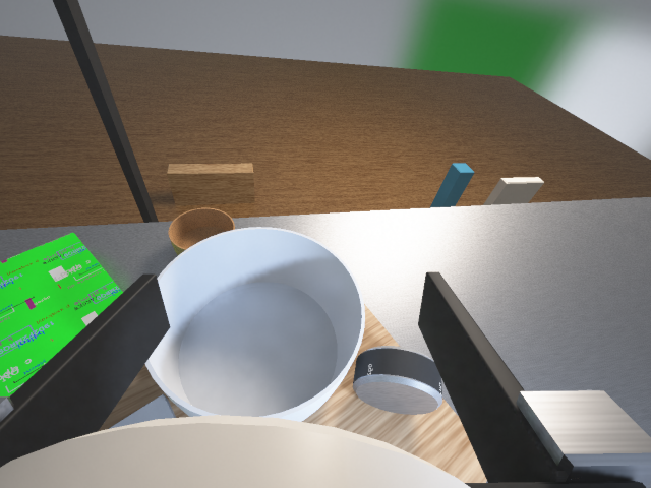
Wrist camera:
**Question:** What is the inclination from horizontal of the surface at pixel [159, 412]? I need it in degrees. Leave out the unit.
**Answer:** 0

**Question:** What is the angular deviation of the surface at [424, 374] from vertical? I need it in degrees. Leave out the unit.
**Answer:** 71

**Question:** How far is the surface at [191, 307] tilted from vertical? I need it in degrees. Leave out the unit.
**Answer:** 9

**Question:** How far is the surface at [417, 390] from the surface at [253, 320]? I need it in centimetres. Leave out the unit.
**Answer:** 19.7

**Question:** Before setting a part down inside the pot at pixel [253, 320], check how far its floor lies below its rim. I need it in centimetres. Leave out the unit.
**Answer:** 9.1

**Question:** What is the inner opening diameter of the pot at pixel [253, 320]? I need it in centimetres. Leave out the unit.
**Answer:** 19.1

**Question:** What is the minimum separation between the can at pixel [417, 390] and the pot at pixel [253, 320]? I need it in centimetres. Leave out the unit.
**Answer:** 0.8

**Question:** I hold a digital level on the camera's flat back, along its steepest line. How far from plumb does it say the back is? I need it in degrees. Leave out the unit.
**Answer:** 46

